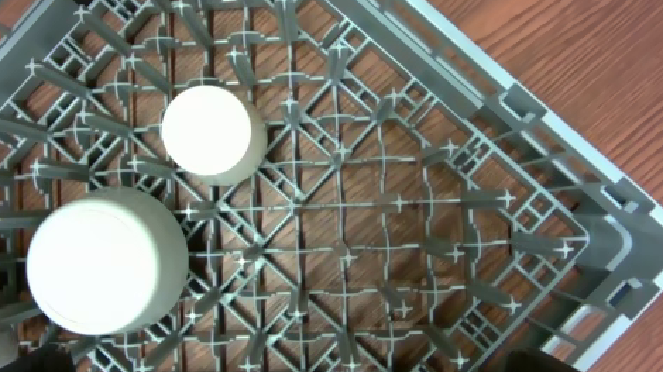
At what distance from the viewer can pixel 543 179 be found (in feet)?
1.292

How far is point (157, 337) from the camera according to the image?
391mm

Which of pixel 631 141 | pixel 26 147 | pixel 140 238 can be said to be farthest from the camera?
pixel 631 141

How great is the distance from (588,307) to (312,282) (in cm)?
21.3

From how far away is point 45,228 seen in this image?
309 millimetres

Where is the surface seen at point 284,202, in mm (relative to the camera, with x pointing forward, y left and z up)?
(403, 43, -15)

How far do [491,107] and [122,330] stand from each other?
1.059ft

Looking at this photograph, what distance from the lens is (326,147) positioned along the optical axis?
0.407 meters

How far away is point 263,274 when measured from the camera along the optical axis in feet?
1.314

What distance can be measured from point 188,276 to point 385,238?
6.97 inches

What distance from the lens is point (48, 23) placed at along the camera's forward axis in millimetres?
363

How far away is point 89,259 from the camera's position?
311 millimetres

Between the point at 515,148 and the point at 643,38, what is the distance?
6.79 inches

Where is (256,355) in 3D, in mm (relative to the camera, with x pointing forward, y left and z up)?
(383, 65, -146)

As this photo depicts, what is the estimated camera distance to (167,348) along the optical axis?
0.386 m

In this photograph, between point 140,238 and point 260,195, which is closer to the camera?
point 140,238

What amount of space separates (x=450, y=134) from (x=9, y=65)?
37.8cm

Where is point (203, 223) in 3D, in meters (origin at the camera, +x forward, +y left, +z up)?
(0.398, 0.114, -0.033)

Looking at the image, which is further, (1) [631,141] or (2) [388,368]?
(1) [631,141]

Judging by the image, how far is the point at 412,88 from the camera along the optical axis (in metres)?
0.412

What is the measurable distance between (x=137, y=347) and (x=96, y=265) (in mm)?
118

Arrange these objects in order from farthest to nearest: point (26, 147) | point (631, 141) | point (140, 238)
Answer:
1. point (631, 141)
2. point (26, 147)
3. point (140, 238)

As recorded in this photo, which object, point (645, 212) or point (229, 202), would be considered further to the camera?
point (229, 202)
